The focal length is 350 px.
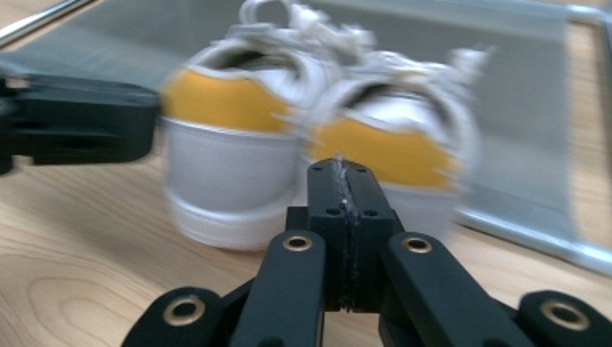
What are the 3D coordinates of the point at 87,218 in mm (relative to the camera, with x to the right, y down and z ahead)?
(-117, 24, 185)

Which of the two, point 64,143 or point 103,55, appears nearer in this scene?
point 64,143

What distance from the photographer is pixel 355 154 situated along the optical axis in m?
0.10

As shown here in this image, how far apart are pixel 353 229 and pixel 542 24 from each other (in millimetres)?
318

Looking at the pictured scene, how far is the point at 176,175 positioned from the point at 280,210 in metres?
0.04

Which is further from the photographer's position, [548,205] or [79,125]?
[548,205]

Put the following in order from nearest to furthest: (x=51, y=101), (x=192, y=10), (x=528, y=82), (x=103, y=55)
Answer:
(x=51, y=101), (x=528, y=82), (x=103, y=55), (x=192, y=10)

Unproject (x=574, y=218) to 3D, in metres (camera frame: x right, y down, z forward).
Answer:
(0.138, 0.023, 0.176)

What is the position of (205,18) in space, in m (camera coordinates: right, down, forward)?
(-0.092, -0.142, 0.319)

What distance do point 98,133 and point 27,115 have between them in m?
0.02

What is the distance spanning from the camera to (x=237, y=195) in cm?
12.9

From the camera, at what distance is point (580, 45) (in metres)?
0.27

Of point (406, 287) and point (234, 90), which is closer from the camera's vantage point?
point (406, 287)

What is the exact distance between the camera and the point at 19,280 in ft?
0.54

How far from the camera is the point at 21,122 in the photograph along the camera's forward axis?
0.323 feet

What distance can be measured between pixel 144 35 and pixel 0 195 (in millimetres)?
173

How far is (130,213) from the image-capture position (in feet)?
0.61

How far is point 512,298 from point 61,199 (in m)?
0.23

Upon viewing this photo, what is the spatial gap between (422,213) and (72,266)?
16.4 cm

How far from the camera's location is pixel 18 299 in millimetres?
157

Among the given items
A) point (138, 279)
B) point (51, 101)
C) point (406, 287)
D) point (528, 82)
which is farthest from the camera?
point (528, 82)

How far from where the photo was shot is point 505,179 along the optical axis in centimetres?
19.1

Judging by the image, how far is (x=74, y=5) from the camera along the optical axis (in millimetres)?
348
